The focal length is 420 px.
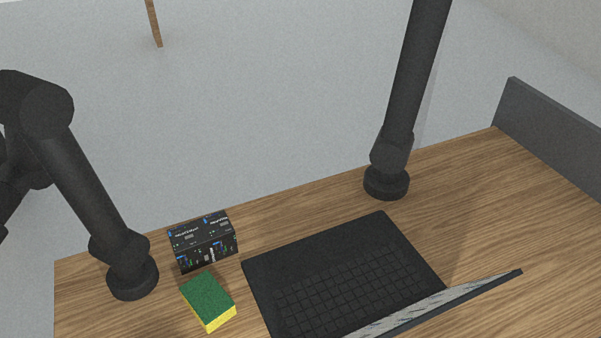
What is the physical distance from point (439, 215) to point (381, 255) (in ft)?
0.604

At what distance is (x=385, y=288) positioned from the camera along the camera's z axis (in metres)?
0.761

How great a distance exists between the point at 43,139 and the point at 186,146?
1923 mm

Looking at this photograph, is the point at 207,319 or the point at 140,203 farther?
the point at 140,203

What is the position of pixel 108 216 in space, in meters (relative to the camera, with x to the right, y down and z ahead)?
(-0.291, 0.072, 0.637)

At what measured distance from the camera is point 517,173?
1.010m

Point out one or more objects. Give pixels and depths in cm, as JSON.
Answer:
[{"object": "box", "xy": [203, 241], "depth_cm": 77.0}, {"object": "sponge", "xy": [207, 301], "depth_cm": 71.7}, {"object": "laptop", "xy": [351, 288], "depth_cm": 76.1}]

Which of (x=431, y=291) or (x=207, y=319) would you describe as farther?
(x=431, y=291)

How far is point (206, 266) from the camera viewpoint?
2.666 ft

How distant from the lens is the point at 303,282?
0.771 metres

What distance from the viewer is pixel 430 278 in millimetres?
778

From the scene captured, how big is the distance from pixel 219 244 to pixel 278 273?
12.3 centimetres

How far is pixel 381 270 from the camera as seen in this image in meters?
0.789

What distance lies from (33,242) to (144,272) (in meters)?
1.438

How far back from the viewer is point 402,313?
25.65 inches

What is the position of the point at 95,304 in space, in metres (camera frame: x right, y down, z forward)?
(-0.367, 0.243, 0.752)

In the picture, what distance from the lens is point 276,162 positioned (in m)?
2.269

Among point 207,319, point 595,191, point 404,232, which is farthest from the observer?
point 595,191
